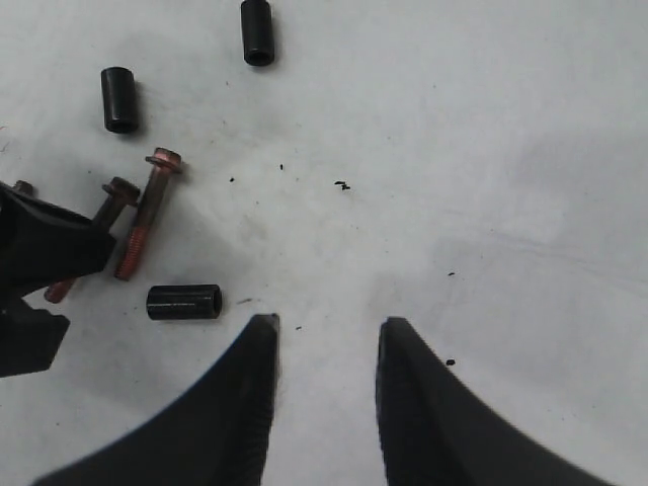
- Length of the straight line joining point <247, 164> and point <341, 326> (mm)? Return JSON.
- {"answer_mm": 105}
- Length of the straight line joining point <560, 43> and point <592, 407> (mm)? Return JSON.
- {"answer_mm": 193}
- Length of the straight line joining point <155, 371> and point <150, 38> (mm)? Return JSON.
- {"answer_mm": 195}
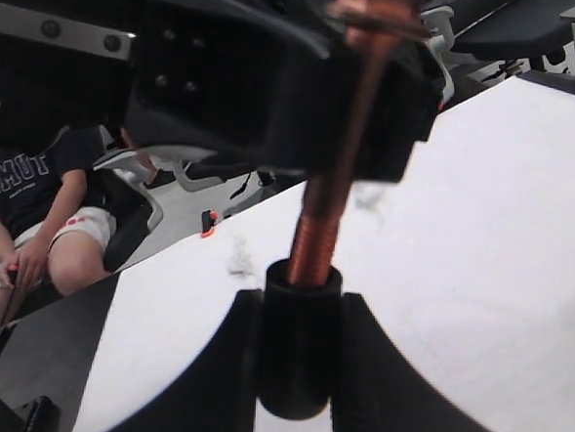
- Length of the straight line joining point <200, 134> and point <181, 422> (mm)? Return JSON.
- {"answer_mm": 55}
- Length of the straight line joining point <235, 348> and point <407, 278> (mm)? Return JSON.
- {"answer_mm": 339}
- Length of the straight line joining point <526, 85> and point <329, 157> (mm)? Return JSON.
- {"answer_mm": 603}
